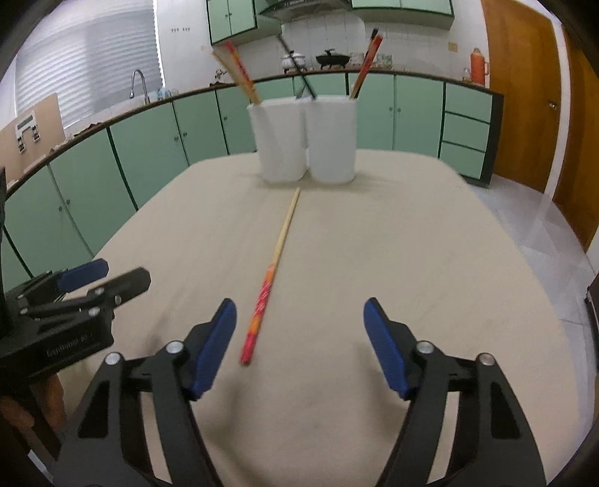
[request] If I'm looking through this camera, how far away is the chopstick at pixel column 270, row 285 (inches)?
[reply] The depth is 7in.
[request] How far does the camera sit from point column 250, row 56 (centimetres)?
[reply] Maybe 196cm.
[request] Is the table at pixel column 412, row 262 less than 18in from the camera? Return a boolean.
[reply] true
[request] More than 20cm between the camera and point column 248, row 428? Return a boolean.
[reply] false
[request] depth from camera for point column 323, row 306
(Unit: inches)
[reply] It's 6in away.
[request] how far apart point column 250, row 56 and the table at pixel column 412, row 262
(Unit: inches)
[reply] Just about 115in.
